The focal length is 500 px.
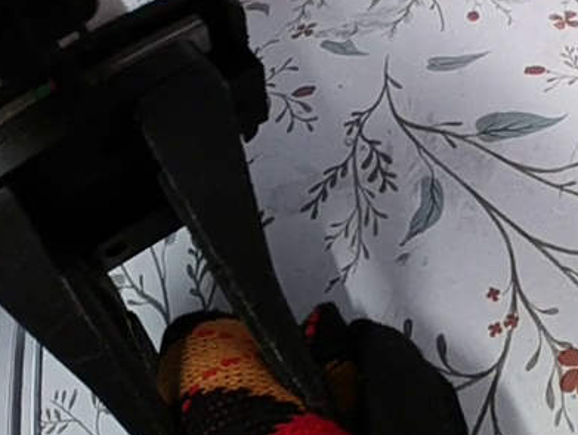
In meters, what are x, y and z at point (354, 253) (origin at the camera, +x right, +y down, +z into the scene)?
(0.021, 0.011, 0.159)

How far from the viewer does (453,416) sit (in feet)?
0.32

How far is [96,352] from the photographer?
3.59 inches

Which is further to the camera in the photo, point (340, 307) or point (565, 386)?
point (340, 307)

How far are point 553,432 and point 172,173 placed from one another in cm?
10.5

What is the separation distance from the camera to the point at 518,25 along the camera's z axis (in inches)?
7.43

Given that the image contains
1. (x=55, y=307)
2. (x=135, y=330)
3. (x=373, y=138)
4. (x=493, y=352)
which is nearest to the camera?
(x=55, y=307)

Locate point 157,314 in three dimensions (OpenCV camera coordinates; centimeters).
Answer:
(-5.0, 3.6, 18.3)

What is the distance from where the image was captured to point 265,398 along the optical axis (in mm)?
92

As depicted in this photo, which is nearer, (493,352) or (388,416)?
(388,416)

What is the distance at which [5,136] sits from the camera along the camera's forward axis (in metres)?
0.10

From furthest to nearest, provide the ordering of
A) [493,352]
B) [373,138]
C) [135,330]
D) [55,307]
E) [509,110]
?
[373,138] > [509,110] > [135,330] > [493,352] > [55,307]

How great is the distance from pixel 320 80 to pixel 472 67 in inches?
2.74

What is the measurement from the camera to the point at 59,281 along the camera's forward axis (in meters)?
0.09

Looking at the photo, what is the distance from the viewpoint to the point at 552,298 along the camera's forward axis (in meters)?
0.12

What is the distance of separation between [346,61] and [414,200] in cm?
9.1

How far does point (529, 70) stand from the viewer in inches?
6.75

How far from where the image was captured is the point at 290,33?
261 mm

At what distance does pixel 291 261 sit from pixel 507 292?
0.236 feet

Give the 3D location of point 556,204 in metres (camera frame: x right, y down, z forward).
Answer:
(0.080, -0.005, 0.136)

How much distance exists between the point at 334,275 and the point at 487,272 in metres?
0.05

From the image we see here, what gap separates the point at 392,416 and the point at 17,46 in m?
0.10

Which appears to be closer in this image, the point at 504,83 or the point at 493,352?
the point at 493,352
